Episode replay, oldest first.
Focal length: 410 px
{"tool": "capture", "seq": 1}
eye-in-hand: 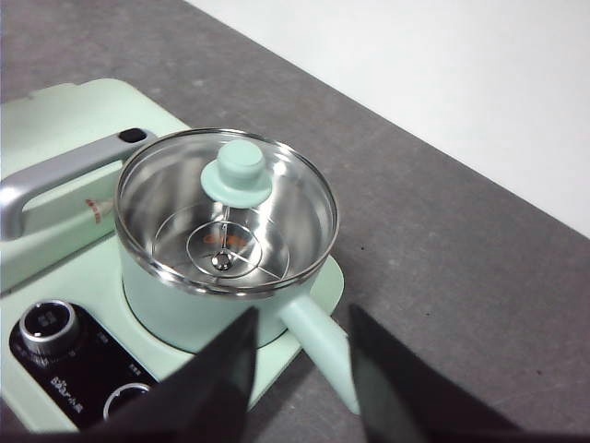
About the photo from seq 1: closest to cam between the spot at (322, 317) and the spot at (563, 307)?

Looks like the spot at (322, 317).

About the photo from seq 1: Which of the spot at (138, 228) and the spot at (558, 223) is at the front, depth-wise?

The spot at (138, 228) sits closer.

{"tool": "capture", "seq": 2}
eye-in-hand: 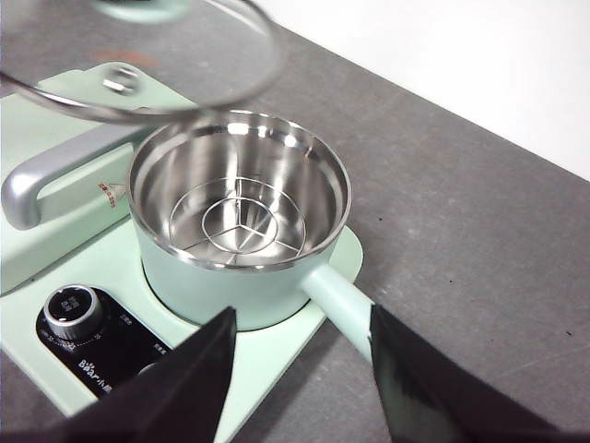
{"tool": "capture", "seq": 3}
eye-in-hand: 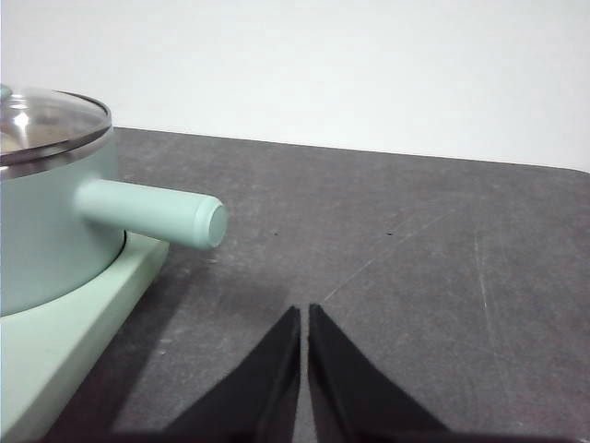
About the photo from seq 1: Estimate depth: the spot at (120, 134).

The camera is 13.4 in from the spot at (120, 134).

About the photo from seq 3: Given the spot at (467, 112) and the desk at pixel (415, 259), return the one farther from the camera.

It's the spot at (467, 112).

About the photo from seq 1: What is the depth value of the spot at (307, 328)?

It's 10.9 in away.

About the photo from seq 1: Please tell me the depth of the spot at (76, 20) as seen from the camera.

27.1 in from the camera.

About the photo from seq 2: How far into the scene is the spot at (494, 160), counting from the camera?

About 24.1 in.

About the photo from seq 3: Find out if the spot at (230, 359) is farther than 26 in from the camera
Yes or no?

no

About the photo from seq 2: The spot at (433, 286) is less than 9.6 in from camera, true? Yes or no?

no

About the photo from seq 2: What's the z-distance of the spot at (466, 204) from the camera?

Close to 21.1 in.

